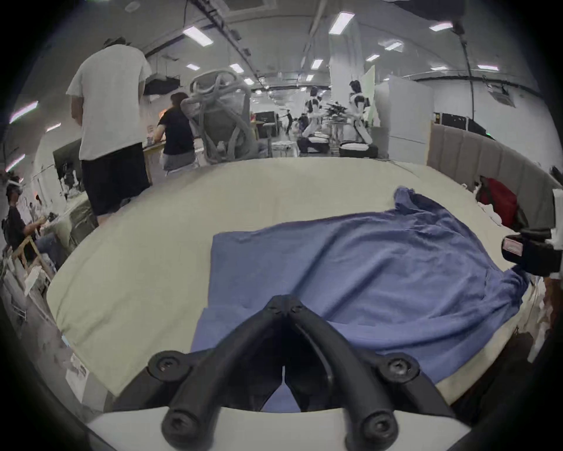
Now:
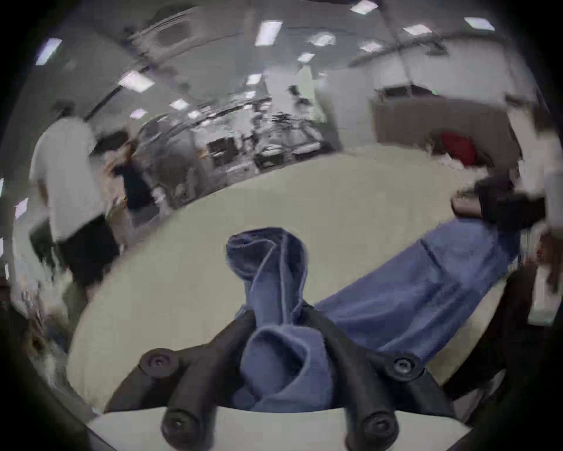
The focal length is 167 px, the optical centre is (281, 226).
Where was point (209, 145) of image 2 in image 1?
[258, 115]
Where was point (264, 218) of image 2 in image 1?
[318, 197]
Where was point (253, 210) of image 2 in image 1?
[305, 186]
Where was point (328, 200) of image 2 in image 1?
[384, 202]
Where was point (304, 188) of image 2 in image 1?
[359, 182]
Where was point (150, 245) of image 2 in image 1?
[181, 190]
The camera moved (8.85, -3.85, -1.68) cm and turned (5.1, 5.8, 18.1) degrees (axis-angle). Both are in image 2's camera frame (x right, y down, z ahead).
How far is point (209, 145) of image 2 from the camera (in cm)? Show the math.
In image 1: (258, 115)
Lens distortion: too large to triangulate
Estimated depth ≈ 653.4 cm
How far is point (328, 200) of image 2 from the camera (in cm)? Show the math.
In image 1: (384, 202)
Lens distortion: too large to triangulate
Estimated depth ≈ 49.1 cm
